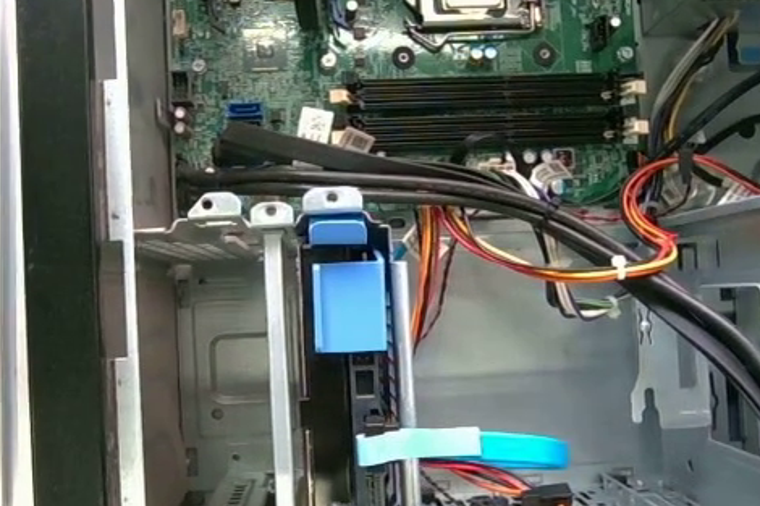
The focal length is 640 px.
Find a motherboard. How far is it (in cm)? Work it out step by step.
Location: (403, 21)
Opposite edges: (170, 44), (634, 44)
Size in the image = 634 - 170 = 464 px
True size ≈ 24.5 cm
Depth = focal length × true size / size in the image = 640 × 24.5 / 464 = 33.8 cm
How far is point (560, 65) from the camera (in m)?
0.337
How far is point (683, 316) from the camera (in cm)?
24.8
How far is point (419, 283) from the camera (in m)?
0.275
